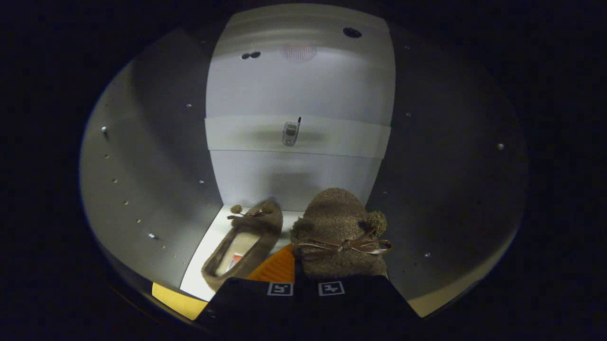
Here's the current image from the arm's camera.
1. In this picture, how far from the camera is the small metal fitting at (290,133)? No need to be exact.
10 in
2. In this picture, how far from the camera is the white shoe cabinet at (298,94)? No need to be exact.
9 in
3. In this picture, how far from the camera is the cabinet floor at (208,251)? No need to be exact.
8 in
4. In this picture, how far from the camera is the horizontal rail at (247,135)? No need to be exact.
10 in
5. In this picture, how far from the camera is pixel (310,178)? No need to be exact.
12 in
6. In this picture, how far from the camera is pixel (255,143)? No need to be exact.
10 in
